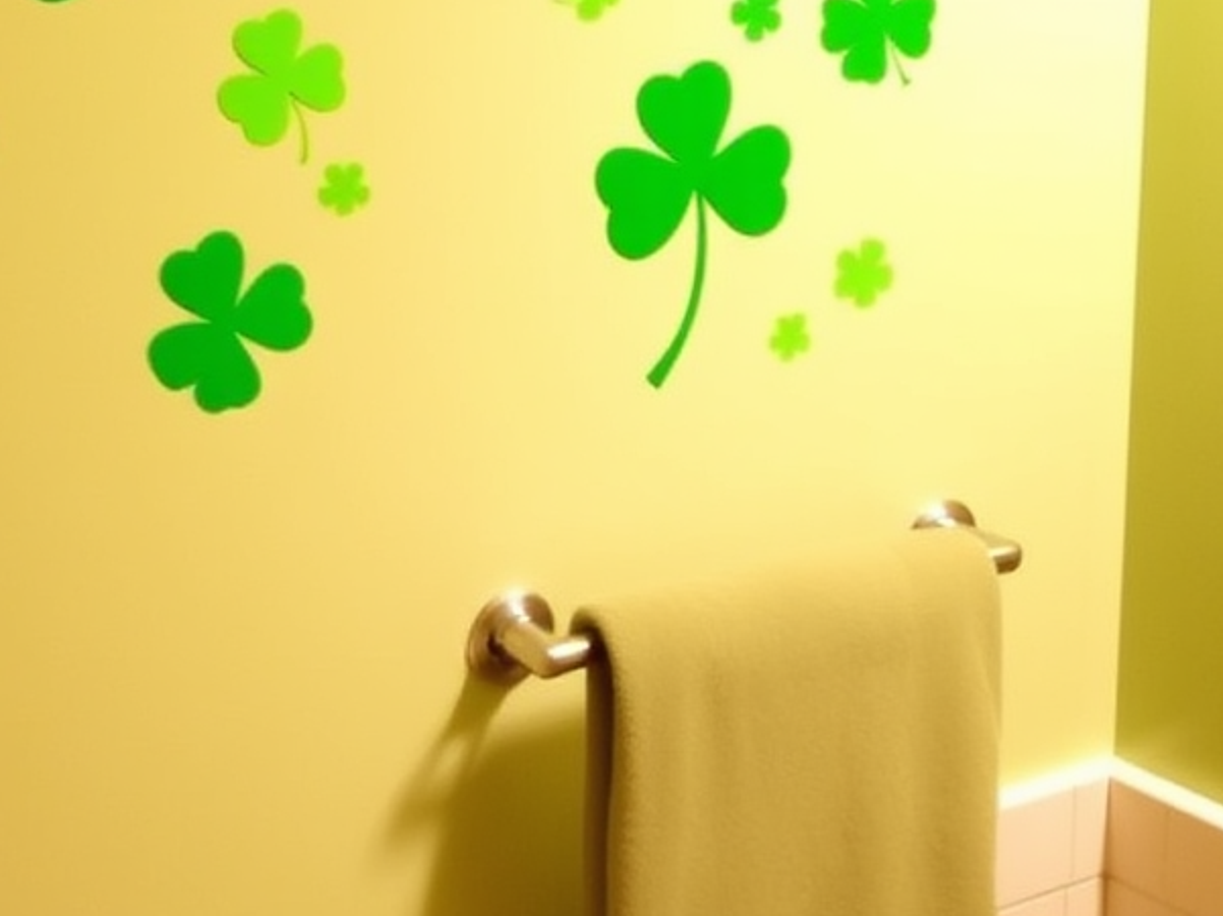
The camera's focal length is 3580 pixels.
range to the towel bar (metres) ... 1.63
